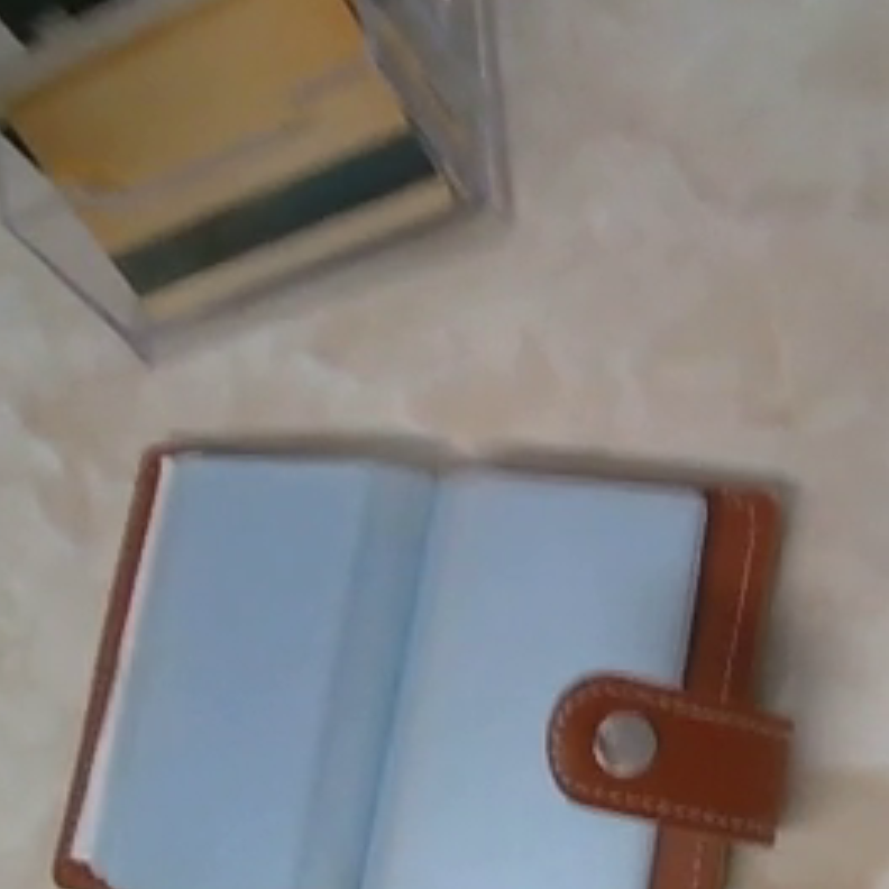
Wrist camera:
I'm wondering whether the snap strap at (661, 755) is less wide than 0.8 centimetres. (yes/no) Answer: No
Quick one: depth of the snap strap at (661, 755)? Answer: I'd estimate 20.7 centimetres.
